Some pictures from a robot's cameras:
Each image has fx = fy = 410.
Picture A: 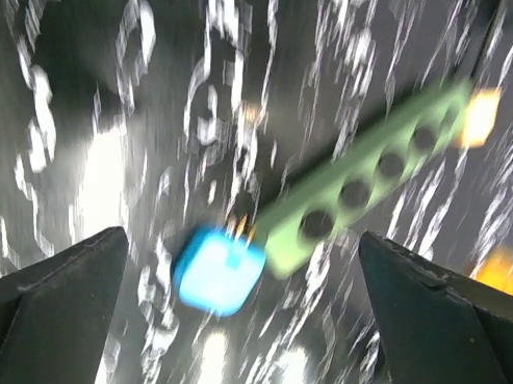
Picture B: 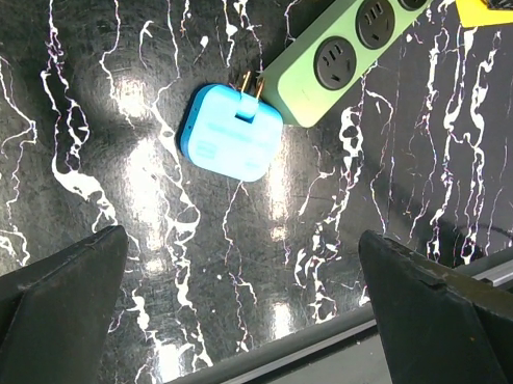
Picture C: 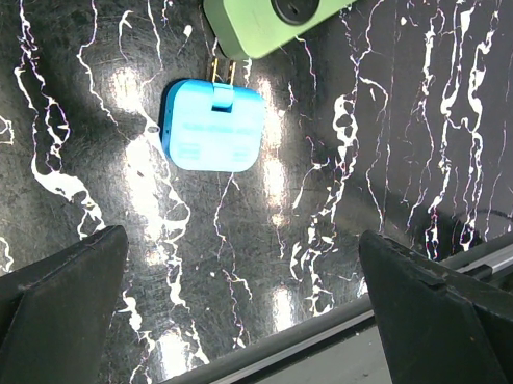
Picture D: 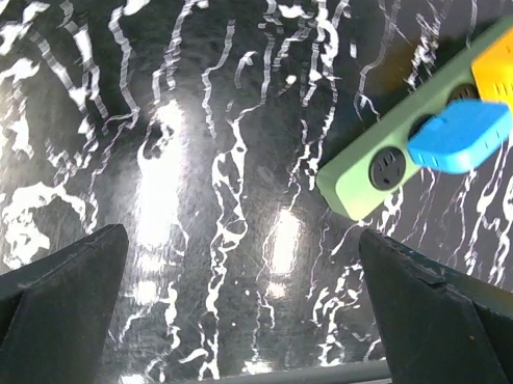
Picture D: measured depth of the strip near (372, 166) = 0.318 m
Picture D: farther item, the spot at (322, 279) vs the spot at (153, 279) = the spot at (322, 279)
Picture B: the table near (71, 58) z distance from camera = 0.230 m
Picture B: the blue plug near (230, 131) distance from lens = 0.272 m
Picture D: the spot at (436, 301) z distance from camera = 0.093 m
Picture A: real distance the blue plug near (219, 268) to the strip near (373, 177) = 0.154 m
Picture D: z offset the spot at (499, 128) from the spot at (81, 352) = 0.175 m
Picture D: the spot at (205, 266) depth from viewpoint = 0.318 m
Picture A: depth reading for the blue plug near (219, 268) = 0.315 m
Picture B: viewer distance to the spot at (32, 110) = 0.228 m
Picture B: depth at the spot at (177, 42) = 0.256 m
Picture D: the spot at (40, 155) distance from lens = 0.251 m
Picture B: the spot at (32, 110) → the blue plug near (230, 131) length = 0.119 m
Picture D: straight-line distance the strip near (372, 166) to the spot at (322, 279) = 0.115 m
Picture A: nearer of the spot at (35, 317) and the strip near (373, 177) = the spot at (35, 317)
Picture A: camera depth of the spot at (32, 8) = 0.215 m
